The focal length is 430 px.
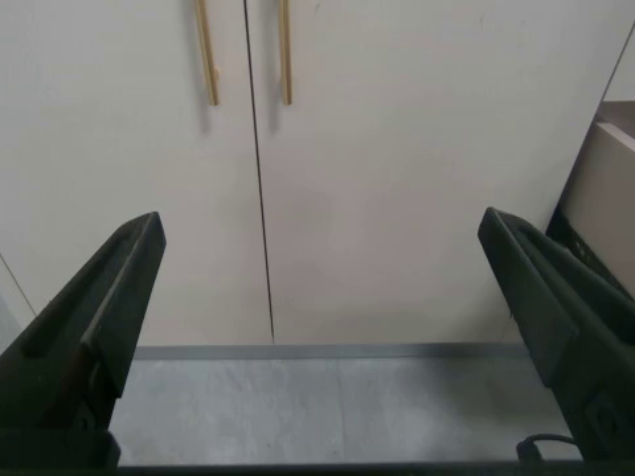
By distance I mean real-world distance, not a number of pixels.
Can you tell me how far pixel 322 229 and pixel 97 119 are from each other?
11.98 inches

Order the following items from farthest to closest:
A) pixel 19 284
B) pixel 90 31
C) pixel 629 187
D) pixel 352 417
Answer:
pixel 352 417 → pixel 19 284 → pixel 629 187 → pixel 90 31

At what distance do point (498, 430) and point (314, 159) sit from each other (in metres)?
0.576

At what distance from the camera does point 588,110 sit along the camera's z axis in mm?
505

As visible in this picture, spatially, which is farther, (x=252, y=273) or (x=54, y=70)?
(x=252, y=273)

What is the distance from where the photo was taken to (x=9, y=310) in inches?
25.34

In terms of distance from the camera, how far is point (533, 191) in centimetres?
57.0

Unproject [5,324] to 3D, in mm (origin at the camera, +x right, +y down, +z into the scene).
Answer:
(-488, 136, 636)

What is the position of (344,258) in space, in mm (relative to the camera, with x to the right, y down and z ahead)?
(37, 28, 621)

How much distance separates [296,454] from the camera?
2.308 ft

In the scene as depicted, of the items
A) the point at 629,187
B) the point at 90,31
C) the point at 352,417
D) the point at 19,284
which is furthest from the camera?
the point at 352,417

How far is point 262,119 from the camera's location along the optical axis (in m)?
0.482

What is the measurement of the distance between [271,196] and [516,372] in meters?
0.596

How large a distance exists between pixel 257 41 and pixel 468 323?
549mm

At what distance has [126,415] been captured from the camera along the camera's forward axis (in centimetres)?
73.4

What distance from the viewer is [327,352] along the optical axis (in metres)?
0.816

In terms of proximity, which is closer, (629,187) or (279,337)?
(629,187)

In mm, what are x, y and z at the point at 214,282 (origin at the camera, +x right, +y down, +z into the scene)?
(-155, 65, 633)

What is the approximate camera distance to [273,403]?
0.761 meters

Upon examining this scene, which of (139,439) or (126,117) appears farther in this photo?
(139,439)

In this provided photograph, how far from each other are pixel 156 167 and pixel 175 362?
0.448m

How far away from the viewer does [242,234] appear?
582 mm

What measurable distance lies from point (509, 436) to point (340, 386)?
0.971 ft
